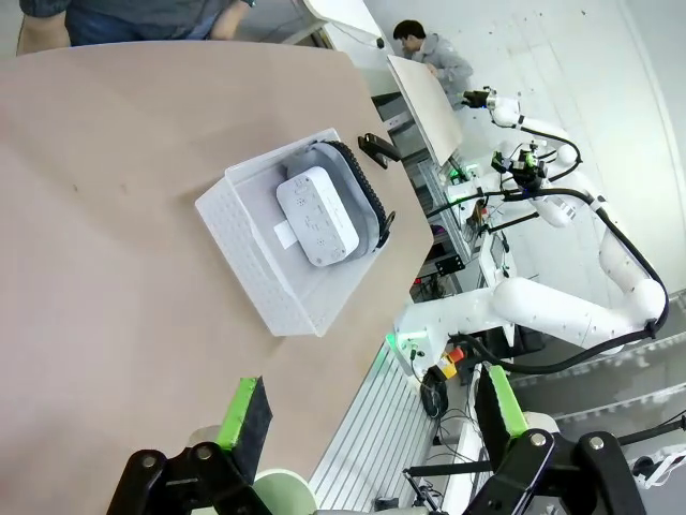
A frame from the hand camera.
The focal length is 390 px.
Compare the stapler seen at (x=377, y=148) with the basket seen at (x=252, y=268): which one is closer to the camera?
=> That's the basket.
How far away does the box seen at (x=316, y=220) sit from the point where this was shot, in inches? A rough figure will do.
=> Around 21 inches.
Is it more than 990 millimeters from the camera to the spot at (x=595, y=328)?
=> No
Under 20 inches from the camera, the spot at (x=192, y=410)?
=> Yes
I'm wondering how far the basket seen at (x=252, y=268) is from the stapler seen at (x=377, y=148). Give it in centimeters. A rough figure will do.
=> They're about 56 centimeters apart.
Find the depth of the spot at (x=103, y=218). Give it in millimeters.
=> It's about 321 millimeters away.
